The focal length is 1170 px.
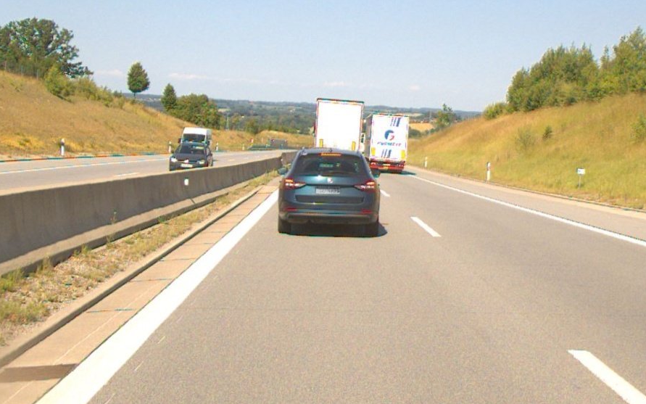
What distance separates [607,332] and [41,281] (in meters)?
5.94

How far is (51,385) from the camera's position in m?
7.70

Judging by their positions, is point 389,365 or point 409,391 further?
point 389,365

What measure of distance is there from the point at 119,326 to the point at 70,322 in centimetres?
62

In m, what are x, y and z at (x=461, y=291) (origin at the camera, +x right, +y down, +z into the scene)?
(1.54, 0.94, 13.01)

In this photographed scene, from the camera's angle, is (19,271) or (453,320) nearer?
(453,320)

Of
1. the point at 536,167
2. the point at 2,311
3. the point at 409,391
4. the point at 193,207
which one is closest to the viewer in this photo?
the point at 409,391

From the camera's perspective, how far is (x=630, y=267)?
15.9 m

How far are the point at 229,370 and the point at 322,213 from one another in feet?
34.0

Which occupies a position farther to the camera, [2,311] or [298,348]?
[2,311]

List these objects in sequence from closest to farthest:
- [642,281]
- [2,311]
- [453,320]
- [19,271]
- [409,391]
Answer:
[409,391] < [2,311] < [453,320] < [19,271] < [642,281]

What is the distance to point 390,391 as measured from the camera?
24.7ft

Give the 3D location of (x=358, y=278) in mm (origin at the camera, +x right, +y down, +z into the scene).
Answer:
(426, 863, 13978)

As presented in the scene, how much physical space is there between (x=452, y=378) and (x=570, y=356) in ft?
4.55

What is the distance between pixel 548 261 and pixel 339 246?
3.31m

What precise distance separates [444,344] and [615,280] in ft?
18.0

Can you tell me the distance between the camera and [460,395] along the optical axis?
24.3 feet

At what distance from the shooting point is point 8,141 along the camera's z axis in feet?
234

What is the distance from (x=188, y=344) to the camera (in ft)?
30.3

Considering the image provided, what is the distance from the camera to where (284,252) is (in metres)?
17.2

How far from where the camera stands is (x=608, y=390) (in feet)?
24.9

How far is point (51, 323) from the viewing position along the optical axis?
10.2 metres

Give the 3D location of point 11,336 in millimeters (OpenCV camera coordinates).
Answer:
(-2449, 1005, 9363)
